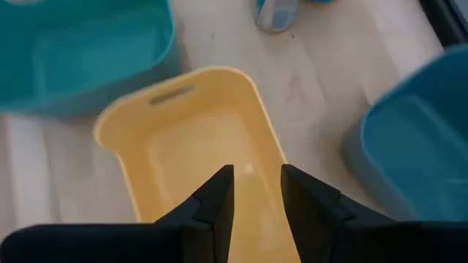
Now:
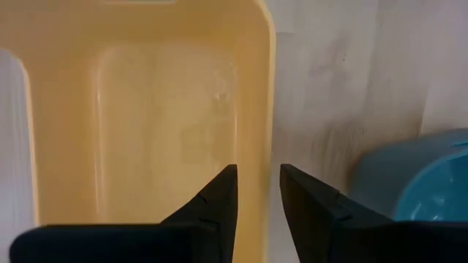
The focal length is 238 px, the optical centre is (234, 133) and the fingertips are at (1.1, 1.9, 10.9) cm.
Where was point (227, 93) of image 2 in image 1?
[239, 133]
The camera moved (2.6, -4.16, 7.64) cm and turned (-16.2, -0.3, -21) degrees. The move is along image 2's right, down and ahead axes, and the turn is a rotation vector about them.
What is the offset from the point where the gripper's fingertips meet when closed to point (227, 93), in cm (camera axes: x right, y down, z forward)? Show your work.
Same point in image 1: (239, 133)
Lens distortion: small
With the camera's turn undone = (239, 133) rotated by (16.2, 0.3, 21) degrees = (253, 68)
Shift in x = 253 - 227 = 26 px
Pixels from centre = 253 - 234 = 19 px
Depth = (focal length * move right - pixels from centre * move ahead) / shift = (238 * 2.6 - 19 * 7.64) / 26 = (618.8 - 145.16) / 26 = 473.64 / 26 = 18.2 cm
Right of the camera = (x - centre x) * depth / focal length = (227 - 234) * 18.2 / 238 = -0.5 cm
Down from the camera = (y - centre y) * depth / focal length = (93 - 133) * 18.2 / 238 = -3.1 cm
Offset = (right, down, depth) - fingertips = (-0.5, -3.1, 18.2) - (1.1, 1.9, 10.9) = (-1.6, -5.0, 7.3) cm
If I closed now, would that point be between the fingertips? no
